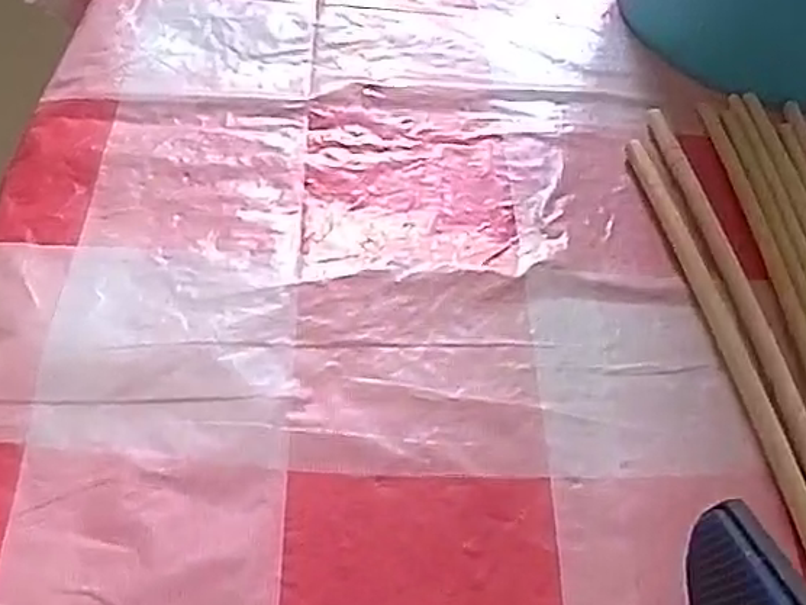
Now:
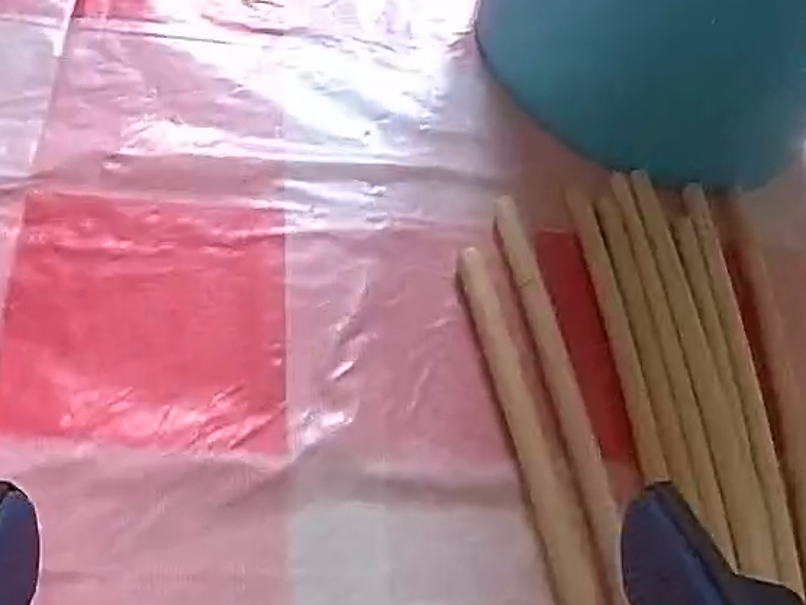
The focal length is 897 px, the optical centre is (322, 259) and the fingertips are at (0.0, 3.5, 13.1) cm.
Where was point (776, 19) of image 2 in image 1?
out of view
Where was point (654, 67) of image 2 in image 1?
[752, 11]
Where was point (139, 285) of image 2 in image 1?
[402, 166]
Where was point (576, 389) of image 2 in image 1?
[722, 234]
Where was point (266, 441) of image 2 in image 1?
[506, 260]
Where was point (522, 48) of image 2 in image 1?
[654, 11]
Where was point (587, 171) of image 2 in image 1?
[711, 95]
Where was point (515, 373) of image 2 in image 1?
[678, 223]
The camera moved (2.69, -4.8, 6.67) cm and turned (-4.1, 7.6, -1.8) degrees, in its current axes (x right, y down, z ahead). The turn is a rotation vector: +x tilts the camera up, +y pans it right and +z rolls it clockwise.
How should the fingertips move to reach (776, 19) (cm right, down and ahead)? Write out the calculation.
Same point in image 1: out of view, so can't triangulate
Estimated depth ≈ 16.4 cm
Right of the camera ≈ 9.4 cm
Down from the camera ≈ -5.0 cm
From the fingertips = (right, down, depth) − fingertips = (9.4, -5.0, 16.4) − (0.0, 3.5, 13.1) = (9.4, -8.5, 3.3) cm
Is that point where the fingertips would close? no
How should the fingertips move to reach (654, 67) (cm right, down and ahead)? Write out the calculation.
Same point in image 1: (752, 11)
Lens distortion: too large to triangulate
Estimated depth ≈ 18.8 cm
Right of the camera ≈ 7.4 cm
Down from the camera ≈ -4.3 cm
From the fingertips = (right, down, depth) − fingertips = (7.4, -4.3, 18.8) − (0.0, 3.5, 13.1) = (7.4, -7.8, 5.7) cm
Is that point where the fingertips would close? no
